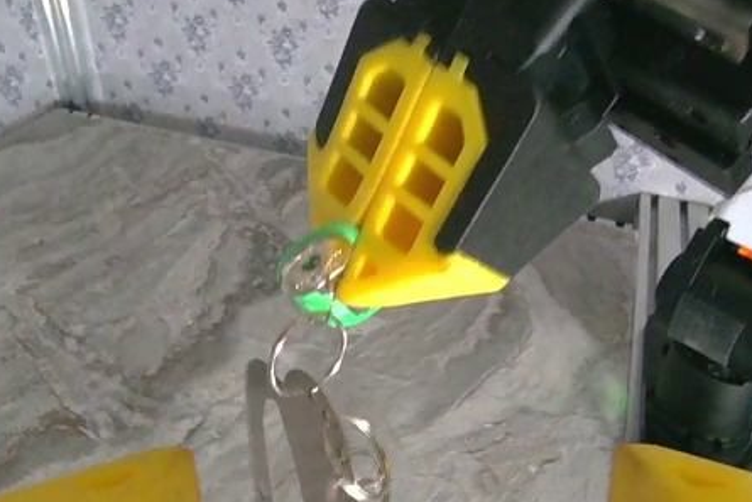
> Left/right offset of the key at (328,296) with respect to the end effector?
Left: 1.7 cm.
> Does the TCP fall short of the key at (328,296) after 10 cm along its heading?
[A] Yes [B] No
[B]
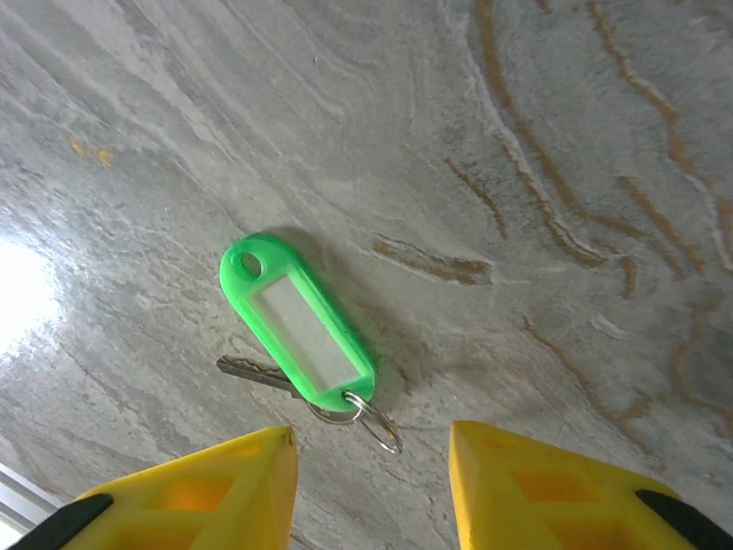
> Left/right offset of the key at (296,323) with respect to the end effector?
Left: 1.8 cm.
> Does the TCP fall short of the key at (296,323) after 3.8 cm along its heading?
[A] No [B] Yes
[A]
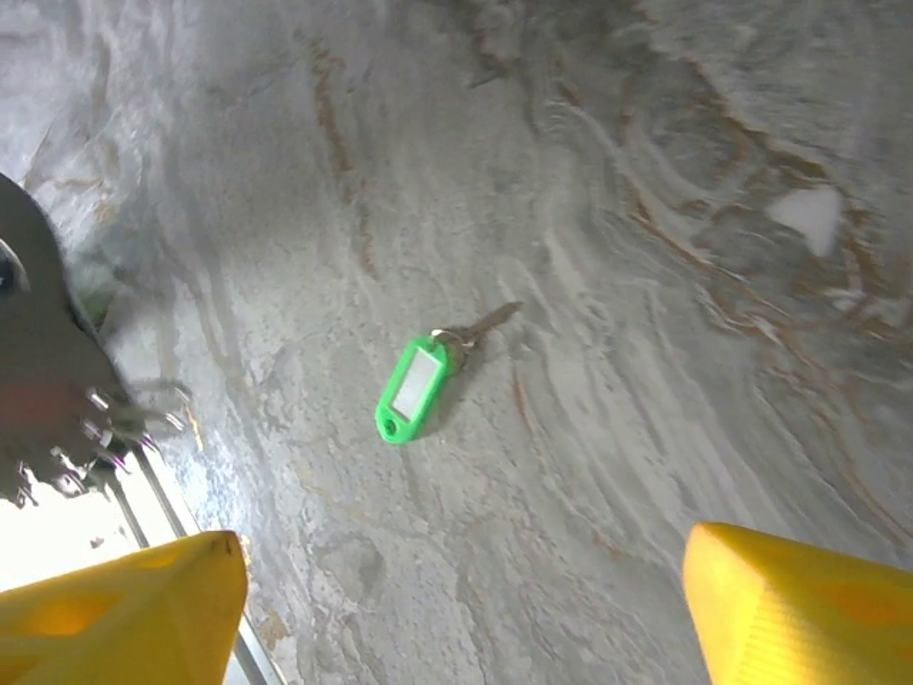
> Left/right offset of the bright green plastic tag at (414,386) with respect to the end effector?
Left: 1.9 cm.
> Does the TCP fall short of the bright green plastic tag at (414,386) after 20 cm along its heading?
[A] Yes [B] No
[B]
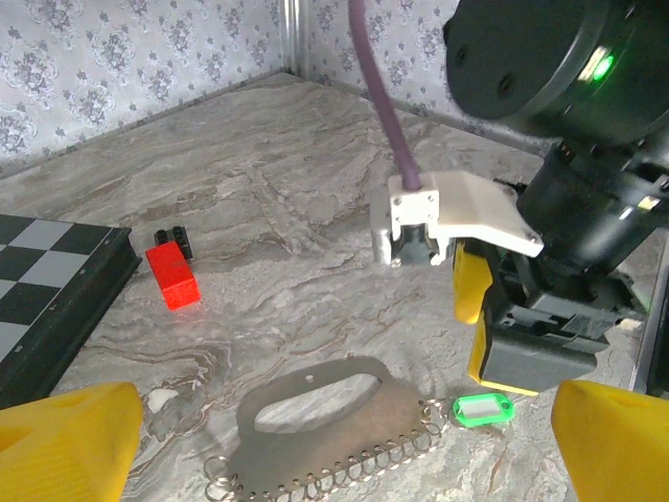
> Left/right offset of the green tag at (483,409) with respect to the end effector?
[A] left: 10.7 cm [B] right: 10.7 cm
[B]
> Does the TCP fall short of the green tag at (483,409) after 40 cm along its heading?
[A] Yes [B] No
[B]
